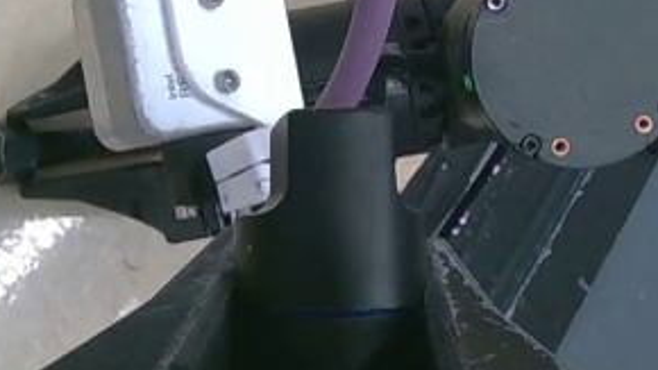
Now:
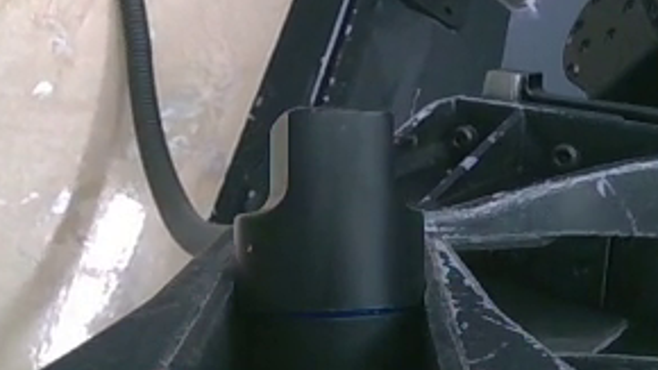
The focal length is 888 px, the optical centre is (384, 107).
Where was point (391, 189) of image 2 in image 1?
moved
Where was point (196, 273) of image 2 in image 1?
on the gripper
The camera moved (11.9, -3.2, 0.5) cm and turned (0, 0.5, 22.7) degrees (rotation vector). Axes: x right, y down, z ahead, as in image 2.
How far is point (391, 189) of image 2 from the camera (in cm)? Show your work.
In image 1: it moved, so can't triangulate
Estimated depth ~ 11.4 cm
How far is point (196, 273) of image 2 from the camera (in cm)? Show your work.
In image 1: it moves with the camera, so can't triangulate
Estimated depth ~ 12.1 cm
